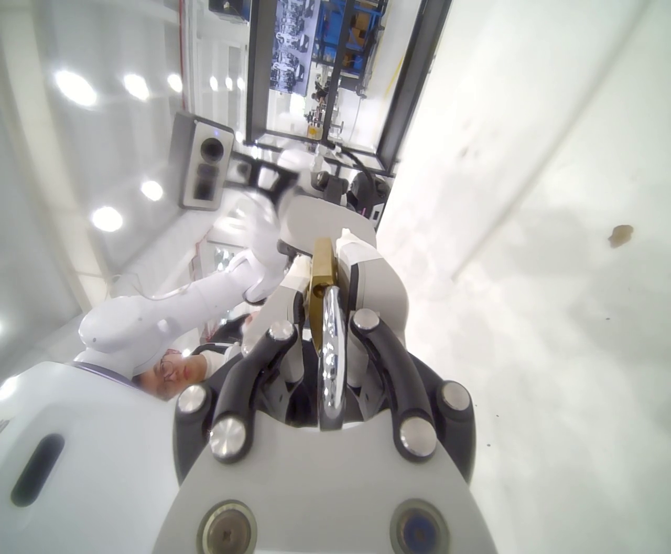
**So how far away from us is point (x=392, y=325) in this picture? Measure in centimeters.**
9.9 centimeters

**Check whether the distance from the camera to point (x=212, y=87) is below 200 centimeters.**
Nope

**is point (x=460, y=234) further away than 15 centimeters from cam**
Yep

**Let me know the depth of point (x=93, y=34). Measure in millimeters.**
2399 millimeters

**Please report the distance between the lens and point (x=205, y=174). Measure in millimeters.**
183 millimeters

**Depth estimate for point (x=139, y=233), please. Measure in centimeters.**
379.5 centimeters

